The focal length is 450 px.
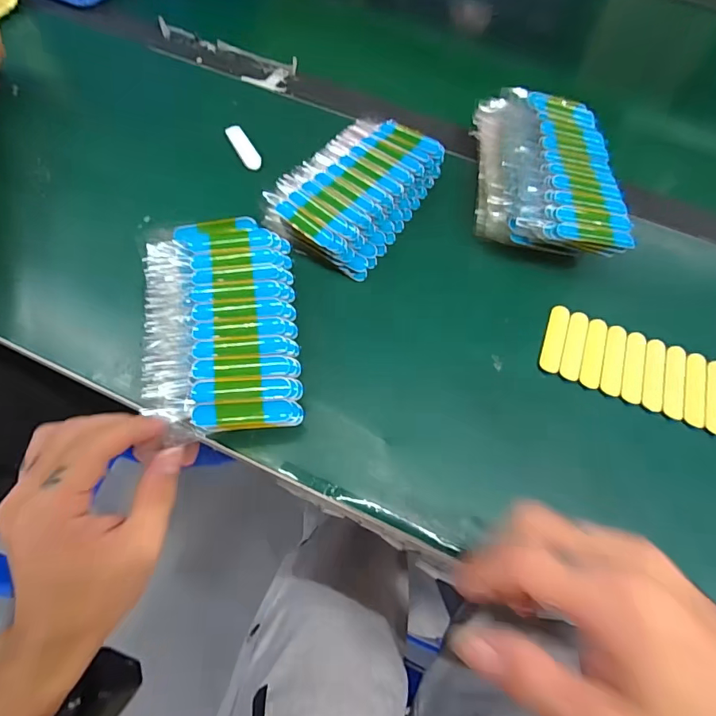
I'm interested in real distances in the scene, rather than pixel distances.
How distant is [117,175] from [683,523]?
1.726 ft

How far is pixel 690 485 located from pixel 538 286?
17.9cm

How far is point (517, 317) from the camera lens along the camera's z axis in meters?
0.369

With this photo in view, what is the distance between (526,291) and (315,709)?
0.406 meters

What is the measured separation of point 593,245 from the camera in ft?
1.148

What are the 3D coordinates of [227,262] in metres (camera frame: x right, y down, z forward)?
(-0.099, -0.073, 0.339)

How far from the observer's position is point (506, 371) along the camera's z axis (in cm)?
34.9

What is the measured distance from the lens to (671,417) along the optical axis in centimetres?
34.1

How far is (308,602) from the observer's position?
0.460 metres

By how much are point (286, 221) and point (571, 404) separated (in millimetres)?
262

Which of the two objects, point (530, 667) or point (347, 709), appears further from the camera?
point (347, 709)

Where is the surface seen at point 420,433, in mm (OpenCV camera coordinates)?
(45, 53, 330)

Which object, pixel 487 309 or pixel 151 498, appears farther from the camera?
pixel 487 309

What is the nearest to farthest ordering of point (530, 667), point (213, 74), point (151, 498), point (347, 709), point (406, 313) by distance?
point (530, 667) → point (151, 498) → point (406, 313) → point (347, 709) → point (213, 74)

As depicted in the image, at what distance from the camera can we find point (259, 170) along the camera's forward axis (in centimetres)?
42.3

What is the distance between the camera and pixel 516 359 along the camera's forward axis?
353 millimetres

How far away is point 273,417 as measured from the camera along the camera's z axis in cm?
29.2

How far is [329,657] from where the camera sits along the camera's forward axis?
1.414 ft

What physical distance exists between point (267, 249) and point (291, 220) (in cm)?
3.5

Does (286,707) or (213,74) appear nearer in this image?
(286,707)

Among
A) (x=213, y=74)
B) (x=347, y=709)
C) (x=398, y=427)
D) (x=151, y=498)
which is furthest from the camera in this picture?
(x=213, y=74)

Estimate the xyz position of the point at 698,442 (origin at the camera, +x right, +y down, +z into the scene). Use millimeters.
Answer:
(245, 60, 334)

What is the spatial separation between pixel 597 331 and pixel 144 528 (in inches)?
13.70
